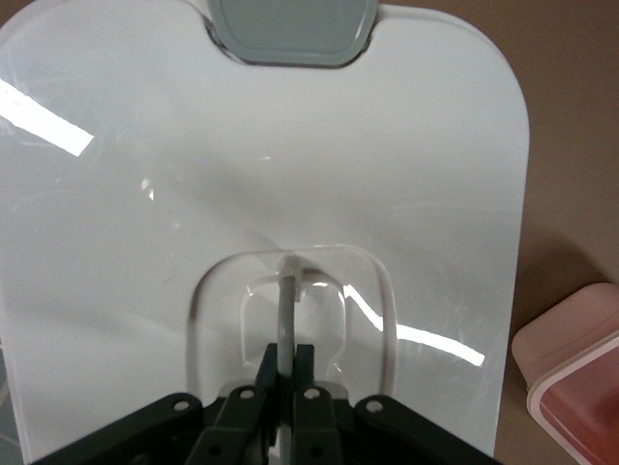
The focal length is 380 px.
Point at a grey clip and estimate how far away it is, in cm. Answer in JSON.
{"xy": [297, 33], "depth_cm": 17.0}
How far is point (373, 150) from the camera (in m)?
0.194
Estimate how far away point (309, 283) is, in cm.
21.3
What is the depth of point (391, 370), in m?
0.231
